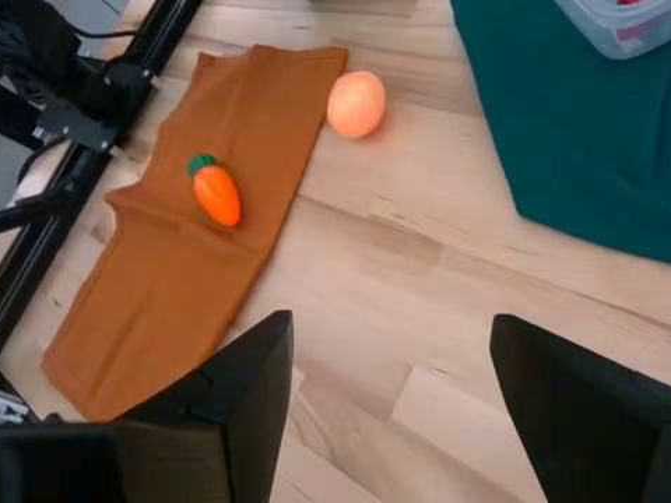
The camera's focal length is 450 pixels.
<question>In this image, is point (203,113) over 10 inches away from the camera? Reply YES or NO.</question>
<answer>YES</answer>
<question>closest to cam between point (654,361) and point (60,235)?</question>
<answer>Point (654,361) sits closer.</answer>
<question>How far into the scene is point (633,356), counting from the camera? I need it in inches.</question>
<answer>Around 10.6 inches.</answer>
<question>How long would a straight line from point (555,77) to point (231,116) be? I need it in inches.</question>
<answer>13.0 inches or so.</answer>
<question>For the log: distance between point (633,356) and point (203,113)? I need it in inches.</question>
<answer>The distance is about 19.0 inches.</answer>
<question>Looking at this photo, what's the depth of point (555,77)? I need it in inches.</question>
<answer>Roughly 13.5 inches.</answer>
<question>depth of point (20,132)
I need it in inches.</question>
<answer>It's 33.1 inches away.</answer>
